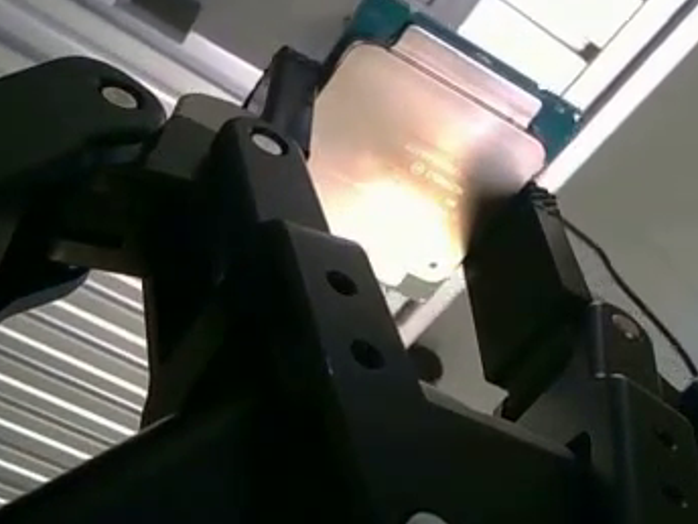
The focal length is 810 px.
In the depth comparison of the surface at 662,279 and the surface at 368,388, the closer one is the surface at 368,388.
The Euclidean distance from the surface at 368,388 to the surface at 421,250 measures 8.2 centimetres.
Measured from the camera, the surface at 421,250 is 15.4 centimetres away.
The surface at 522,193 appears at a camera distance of 14.7 centimetres.
